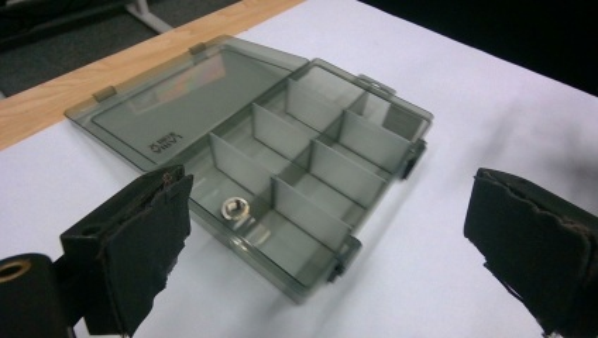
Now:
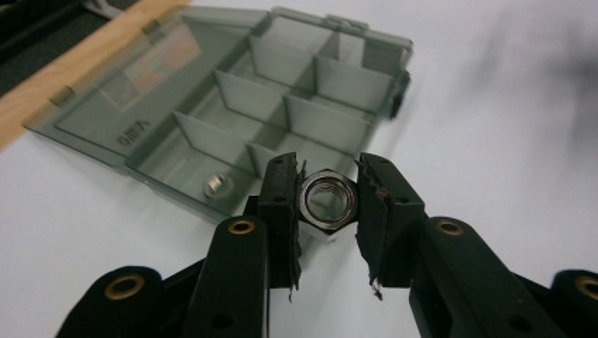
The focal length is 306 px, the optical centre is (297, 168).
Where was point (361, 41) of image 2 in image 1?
[386, 104]
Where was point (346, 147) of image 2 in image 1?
[358, 197]
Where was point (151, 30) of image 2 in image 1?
[197, 51]
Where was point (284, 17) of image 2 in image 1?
[321, 68]
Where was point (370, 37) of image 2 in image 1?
[395, 102]
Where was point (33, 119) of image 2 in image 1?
[73, 109]
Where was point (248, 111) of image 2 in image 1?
[274, 145]
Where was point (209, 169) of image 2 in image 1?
[228, 191]
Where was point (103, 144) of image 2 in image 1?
[134, 146]
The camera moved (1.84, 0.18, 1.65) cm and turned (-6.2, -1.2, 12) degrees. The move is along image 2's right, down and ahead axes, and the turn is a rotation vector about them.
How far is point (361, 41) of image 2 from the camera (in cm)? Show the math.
Same point in image 1: (386, 104)
Lens distortion: small
With the camera's turn undone = (386, 104) rotated by (6.2, 1.2, -12) degrees = (377, 50)
Shift in x = 377 - 361 = 16 px
Pixels from centre = 377 - 297 = 80 px
Depth = (focal length * move right - pixels from centre * move ahead) / shift = (306 * 1.84 - 80 * 1.65) / 16 = (563.04 - 132) / 16 = 431.04 / 16 = 26.9 cm
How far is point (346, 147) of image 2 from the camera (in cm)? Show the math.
Same point in image 1: (358, 197)
Lens distortion: small
With the camera's turn undone = (358, 197) rotated by (6.2, 1.2, -12) degrees = (366, 150)
Shift in x = 366 - 346 = 20 px
Pixels from centre = 366 - 297 = 69 px
Depth = (focal length * move right - pixels from centre * move ahead) / shift = (306 * 1.84 - 69 * 1.65) / 20 = (563.04 - 113.85) / 20 = 449.19 / 20 = 22.5 cm
